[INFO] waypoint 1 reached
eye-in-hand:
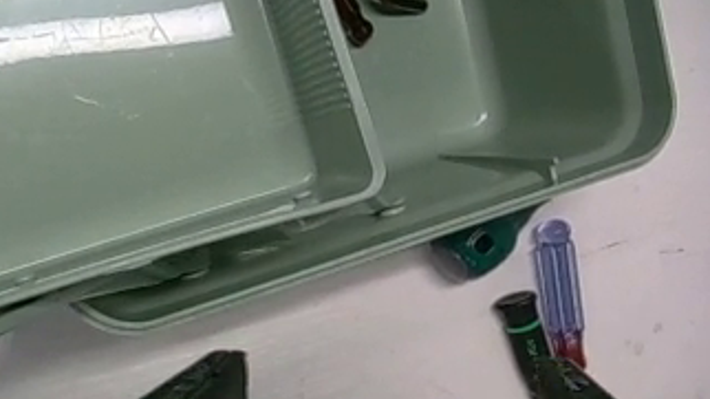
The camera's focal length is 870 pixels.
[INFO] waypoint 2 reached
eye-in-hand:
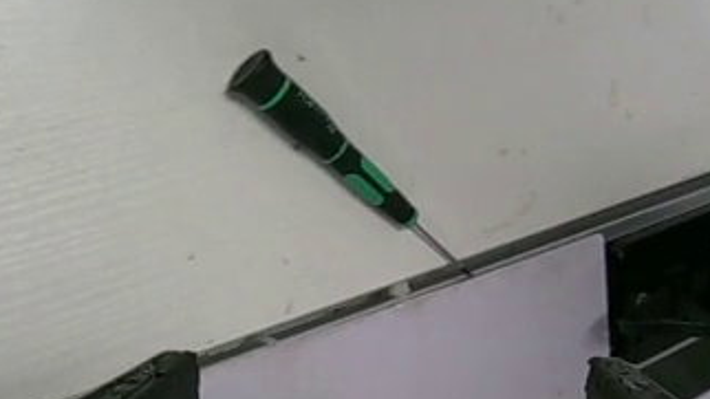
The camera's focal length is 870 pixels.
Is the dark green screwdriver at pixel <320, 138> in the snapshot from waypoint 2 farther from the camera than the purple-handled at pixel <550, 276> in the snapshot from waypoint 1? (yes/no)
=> no
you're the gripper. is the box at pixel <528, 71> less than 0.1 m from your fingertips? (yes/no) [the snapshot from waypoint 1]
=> no
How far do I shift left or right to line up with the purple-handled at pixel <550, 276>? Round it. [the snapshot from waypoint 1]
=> 0.07 m right
